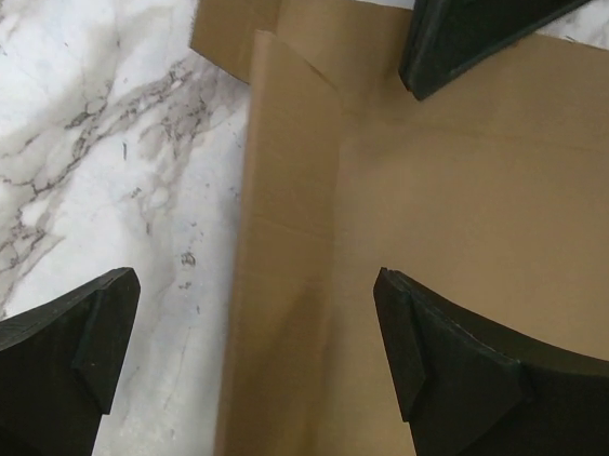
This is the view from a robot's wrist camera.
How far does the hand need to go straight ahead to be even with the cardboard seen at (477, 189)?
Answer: 0.080 m
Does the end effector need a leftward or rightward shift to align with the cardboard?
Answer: right
